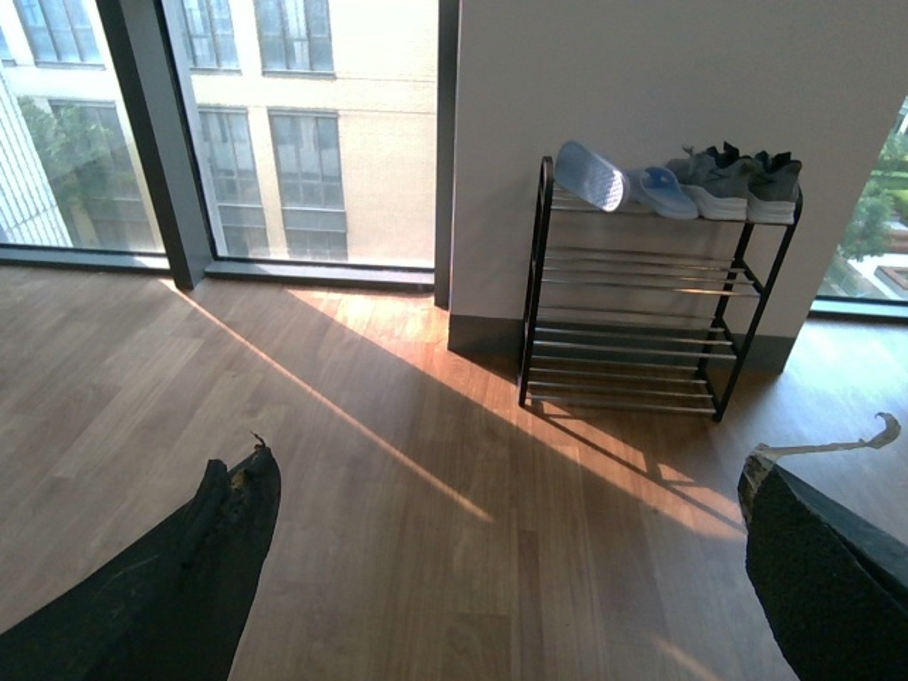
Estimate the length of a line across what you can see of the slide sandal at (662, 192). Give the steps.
Actual size ≈ 7.2 cm
Endpoints: (653, 209), (673, 175)
Size in pixels = √((673 - 653)² + (209 - 175)²) = 39 px
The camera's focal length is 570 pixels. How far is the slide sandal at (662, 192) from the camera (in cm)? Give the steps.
Distance from the camera = focal length · actual size / size in pixels = 570 · 7.2 / 39 = 105.2 cm
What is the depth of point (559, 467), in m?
1.12
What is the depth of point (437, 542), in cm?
96.8
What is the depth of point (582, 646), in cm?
82.1
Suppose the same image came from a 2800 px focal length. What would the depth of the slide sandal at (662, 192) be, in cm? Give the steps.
Distance from the camera = focal length · actual size / size in pixels = 2800 · 7.2 / 39 = 516.9 cm
